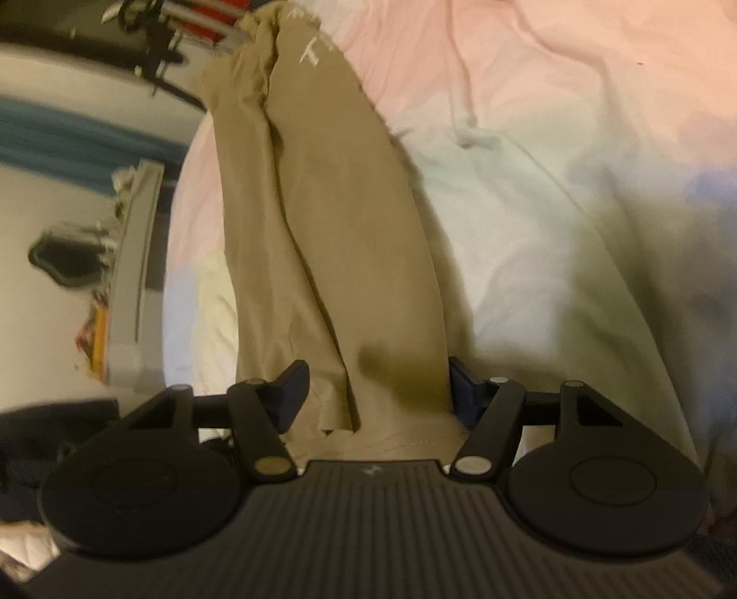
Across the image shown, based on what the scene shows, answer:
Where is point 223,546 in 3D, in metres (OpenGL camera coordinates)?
(-0.024, -0.041, -0.038)

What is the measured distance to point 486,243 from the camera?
0.165m

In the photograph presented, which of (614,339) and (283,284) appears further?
(283,284)

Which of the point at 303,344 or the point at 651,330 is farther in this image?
the point at 303,344

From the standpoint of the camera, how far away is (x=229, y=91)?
40.2cm

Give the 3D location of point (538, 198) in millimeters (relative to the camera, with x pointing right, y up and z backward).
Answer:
(78, 41, -144)

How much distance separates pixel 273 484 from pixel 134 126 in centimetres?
217.5

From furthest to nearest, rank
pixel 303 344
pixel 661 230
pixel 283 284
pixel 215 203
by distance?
1. pixel 215 203
2. pixel 283 284
3. pixel 303 344
4. pixel 661 230

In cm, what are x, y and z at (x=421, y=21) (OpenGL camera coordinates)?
(3.9, 21.9, -21.9)

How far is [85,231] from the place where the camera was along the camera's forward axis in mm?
1401

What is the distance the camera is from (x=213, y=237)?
0.453 meters

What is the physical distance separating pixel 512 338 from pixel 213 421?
0.419 ft

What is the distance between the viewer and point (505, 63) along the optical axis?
16.0cm

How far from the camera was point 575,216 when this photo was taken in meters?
0.130

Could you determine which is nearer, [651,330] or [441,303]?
[651,330]

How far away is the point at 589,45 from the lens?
118 mm

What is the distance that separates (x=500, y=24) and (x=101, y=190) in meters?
2.312

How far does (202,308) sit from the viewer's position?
1.464 feet

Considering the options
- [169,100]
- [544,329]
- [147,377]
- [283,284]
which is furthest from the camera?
[169,100]

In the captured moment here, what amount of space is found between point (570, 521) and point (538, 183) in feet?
0.473

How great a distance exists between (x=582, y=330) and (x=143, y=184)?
1.954 m

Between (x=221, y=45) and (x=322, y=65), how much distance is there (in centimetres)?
107.6

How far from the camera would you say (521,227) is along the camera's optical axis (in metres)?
0.151
